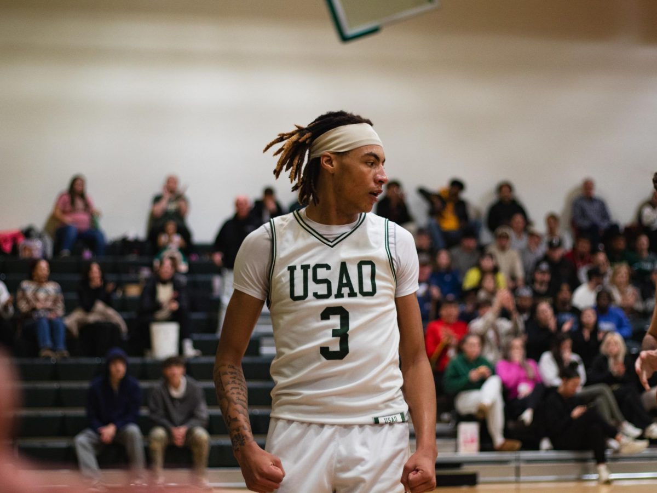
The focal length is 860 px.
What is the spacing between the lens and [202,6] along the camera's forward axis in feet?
53.7

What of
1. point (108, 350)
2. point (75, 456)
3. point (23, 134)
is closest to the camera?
point (75, 456)

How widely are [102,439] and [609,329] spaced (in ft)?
22.3

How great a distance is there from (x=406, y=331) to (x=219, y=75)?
13830mm

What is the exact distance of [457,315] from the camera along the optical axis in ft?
37.5

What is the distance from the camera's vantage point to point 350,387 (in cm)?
294

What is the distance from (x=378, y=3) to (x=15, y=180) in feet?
33.3

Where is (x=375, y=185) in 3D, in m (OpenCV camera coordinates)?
(0.17, -0.22, 3.12)

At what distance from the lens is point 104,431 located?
29.4 feet

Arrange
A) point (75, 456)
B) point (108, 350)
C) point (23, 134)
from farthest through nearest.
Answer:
point (23, 134)
point (108, 350)
point (75, 456)

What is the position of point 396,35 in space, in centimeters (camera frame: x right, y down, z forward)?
(134, -415, 1691)

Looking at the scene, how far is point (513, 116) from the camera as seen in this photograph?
1709 cm

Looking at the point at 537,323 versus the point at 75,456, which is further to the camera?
the point at 537,323

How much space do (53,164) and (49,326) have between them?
576 cm

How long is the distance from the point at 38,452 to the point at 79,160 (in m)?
7.70

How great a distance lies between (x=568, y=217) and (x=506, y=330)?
6656 millimetres

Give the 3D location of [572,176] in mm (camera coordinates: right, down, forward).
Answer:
(4859, -1398, 17094)

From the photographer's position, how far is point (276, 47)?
16516 mm

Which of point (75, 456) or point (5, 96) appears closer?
point (75, 456)

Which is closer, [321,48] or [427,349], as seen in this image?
[427,349]

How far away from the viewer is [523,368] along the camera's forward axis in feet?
34.4

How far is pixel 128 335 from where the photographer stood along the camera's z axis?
439 inches

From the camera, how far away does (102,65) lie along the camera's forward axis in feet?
52.6
